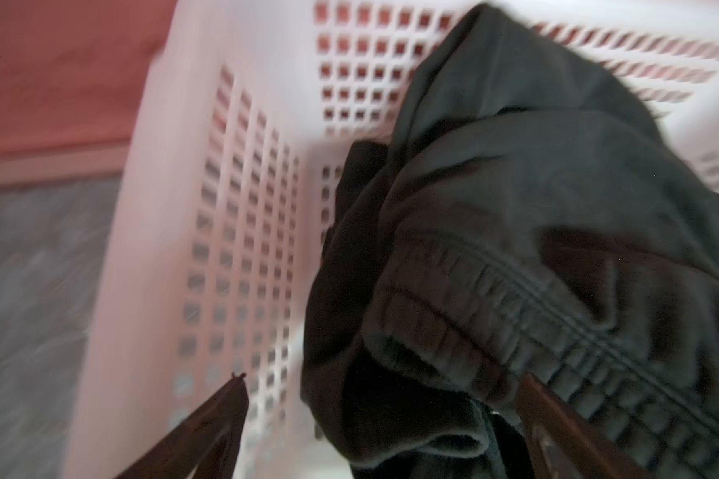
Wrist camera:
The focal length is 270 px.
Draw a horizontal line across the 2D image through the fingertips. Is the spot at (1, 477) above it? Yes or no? No
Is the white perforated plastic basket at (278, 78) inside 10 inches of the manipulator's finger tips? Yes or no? Yes
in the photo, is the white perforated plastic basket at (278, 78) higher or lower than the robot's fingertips Higher
